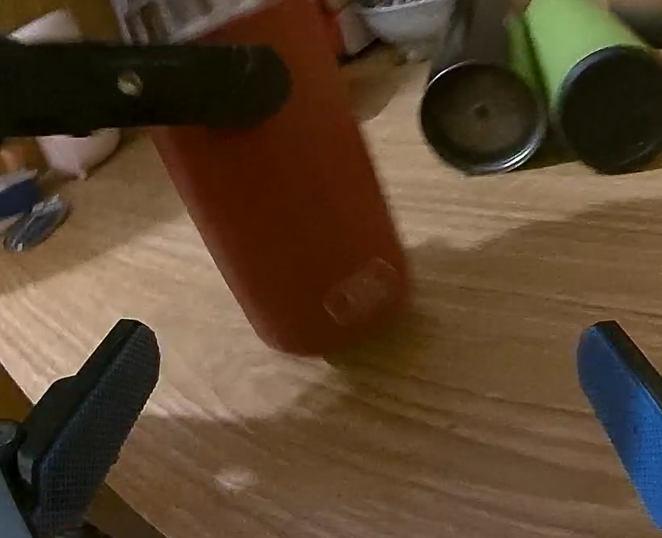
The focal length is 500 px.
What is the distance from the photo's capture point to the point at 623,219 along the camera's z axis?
0.192 metres

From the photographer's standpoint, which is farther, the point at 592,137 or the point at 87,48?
the point at 592,137

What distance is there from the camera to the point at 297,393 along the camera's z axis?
0.594 ft

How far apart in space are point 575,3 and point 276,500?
1.003ft

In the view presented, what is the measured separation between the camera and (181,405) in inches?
7.53

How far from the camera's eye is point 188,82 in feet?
0.330

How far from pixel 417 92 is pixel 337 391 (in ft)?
0.875

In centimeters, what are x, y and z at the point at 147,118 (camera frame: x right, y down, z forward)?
(-4.0, -3.1, 10.0)

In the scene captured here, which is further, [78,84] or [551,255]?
[551,255]

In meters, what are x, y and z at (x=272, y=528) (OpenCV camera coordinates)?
(-0.019, 0.082, 0.141)

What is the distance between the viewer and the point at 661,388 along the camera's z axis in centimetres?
7.8

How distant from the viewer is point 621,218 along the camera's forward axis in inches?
7.62

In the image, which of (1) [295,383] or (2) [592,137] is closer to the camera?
(1) [295,383]

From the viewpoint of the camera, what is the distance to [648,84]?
18.3cm

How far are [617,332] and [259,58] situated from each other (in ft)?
0.337

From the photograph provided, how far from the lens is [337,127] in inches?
5.32

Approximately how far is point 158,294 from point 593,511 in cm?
22.3

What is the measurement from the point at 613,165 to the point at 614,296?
0.084m

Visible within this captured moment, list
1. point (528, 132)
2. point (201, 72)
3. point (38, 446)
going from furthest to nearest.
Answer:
point (528, 132) → point (201, 72) → point (38, 446)

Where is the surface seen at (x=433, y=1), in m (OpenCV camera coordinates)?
(0.088, -0.230, 0.382)

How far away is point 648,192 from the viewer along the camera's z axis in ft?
0.651

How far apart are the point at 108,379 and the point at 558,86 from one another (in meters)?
0.210

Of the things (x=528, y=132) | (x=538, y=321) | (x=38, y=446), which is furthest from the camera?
(x=528, y=132)
